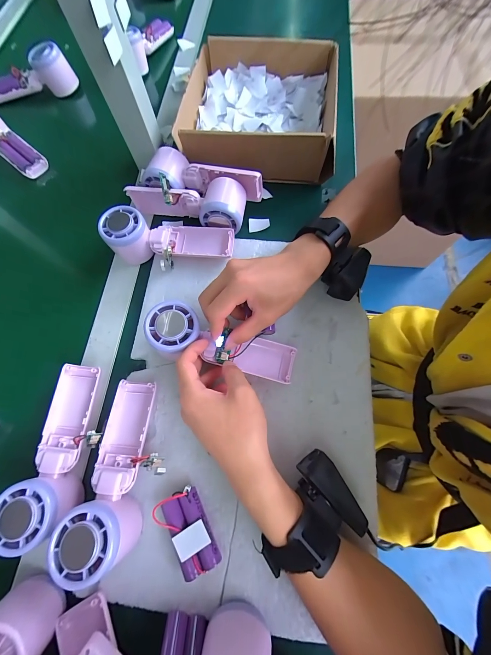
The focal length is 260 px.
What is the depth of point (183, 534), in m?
0.236
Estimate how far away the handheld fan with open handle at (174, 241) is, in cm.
35.3
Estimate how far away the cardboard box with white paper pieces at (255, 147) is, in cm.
41.3
